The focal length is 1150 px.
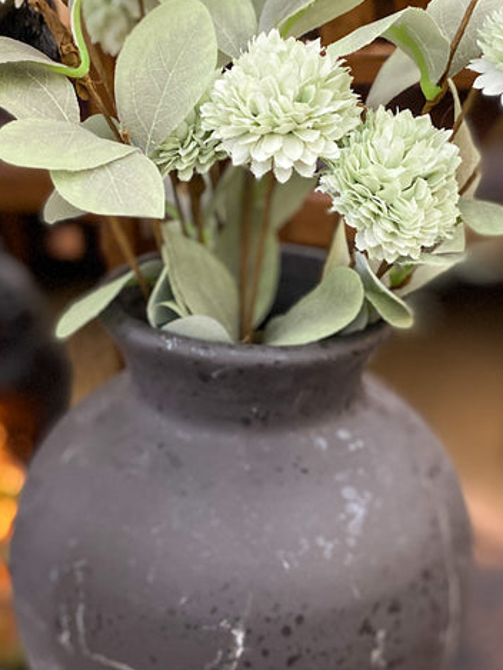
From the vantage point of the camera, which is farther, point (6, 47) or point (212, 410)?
point (212, 410)

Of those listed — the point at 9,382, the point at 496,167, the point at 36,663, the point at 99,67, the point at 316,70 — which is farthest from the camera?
the point at 496,167

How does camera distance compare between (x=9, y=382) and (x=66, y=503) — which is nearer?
(x=66, y=503)

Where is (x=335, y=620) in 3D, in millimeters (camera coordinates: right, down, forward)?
(37, 125, 504)

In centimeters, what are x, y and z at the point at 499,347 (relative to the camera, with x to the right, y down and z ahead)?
(46, 2, 215)

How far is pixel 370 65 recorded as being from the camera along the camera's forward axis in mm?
526

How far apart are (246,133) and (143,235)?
0.24m

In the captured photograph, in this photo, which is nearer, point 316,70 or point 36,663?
point 316,70

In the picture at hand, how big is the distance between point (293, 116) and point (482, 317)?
1913mm

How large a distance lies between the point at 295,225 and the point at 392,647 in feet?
0.80

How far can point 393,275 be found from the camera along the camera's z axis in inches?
19.6

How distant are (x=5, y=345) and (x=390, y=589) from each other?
0.50 metres

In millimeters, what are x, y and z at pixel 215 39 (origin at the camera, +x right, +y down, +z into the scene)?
(-14, -113, 436)

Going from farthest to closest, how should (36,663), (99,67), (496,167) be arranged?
(496,167) > (36,663) > (99,67)

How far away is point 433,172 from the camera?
411 mm

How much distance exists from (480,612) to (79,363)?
353mm

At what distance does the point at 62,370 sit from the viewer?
3.13 ft

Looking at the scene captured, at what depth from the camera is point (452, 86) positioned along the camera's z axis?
1.52 feet

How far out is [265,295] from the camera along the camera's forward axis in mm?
573

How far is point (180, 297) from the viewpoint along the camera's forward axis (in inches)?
20.2

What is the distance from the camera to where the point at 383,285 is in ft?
1.58

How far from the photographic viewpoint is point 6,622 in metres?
0.78

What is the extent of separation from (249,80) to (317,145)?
3 cm
